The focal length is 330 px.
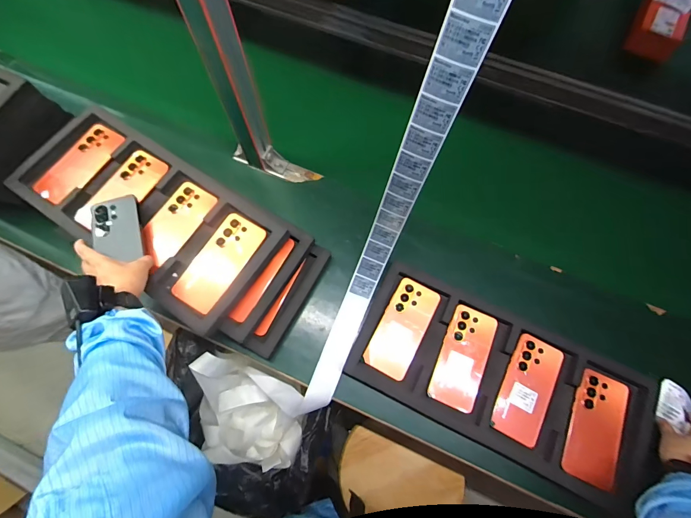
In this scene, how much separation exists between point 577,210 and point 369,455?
3.127 feet

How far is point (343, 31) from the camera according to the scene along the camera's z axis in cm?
82.8

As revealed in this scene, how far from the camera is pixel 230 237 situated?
57.3cm

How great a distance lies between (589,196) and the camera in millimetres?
1003

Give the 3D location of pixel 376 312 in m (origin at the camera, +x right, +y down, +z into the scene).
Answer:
(0.056, 0.095, 0.595)

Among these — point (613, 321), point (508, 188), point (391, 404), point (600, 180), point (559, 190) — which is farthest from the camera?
point (508, 188)

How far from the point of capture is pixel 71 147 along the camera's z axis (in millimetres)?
632

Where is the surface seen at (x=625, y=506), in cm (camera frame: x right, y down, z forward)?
(41.7, 36.7, 49.2)

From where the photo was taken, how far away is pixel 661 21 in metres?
0.780

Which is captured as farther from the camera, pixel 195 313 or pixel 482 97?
pixel 482 97

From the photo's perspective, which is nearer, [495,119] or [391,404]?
[391,404]

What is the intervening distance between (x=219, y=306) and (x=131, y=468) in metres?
0.306

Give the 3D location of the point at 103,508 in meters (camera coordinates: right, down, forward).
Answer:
(-0.155, 0.159, 0.211)

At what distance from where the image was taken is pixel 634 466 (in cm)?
51.2

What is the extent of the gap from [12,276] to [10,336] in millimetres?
153

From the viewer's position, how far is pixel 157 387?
1.101 ft

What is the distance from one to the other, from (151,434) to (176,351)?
1.749 ft

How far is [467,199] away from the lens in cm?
143.4

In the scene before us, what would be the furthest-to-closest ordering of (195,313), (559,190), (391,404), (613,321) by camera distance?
(559,190) > (613,321) > (391,404) > (195,313)

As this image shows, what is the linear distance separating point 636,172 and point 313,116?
0.867 metres

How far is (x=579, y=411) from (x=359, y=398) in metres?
0.368

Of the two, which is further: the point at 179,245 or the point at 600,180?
the point at 600,180

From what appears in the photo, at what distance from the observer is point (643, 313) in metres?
0.647
